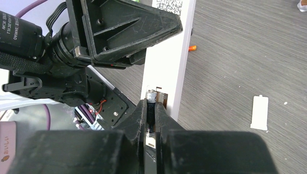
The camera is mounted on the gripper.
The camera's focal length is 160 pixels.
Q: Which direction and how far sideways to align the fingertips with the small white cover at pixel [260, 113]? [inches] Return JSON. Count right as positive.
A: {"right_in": 8}
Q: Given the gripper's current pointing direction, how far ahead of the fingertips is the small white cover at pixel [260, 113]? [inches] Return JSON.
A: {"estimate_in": 3}
